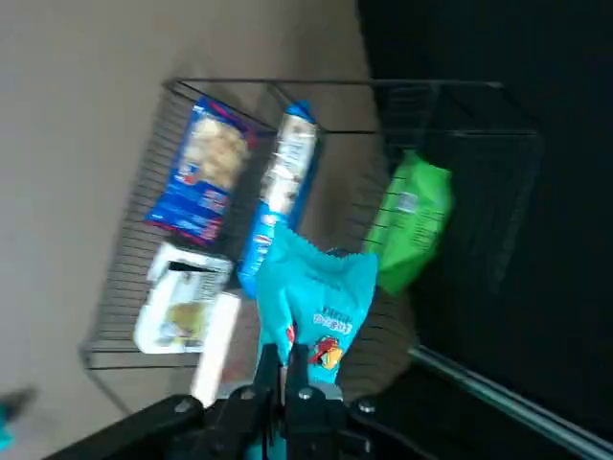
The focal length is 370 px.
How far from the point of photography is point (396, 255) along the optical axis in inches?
11.98

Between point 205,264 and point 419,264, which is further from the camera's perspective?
point 205,264

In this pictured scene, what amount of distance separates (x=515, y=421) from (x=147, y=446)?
97.3 cm

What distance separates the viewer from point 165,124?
20.86 inches

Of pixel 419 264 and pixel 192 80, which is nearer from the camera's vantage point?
pixel 419 264

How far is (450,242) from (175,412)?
790mm

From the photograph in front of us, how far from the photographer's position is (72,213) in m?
0.484

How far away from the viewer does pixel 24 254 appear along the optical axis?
46.1cm

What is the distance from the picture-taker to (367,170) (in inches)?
31.40

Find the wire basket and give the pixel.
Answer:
[135,288]

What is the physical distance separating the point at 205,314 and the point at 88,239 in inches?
7.78

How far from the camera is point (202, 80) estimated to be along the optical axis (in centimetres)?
54.6

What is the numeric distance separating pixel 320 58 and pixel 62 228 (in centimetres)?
49.9

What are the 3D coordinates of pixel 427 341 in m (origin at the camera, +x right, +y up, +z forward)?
(0.336, -0.309, 1.037)

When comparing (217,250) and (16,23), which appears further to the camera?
(217,250)

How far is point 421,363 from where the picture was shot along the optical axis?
3.395ft

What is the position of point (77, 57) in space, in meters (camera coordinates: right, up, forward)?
(-0.285, 0.216, 0.454)

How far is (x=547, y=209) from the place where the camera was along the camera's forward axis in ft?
2.003

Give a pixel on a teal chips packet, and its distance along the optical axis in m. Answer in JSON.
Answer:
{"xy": [315, 307], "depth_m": 0.157}
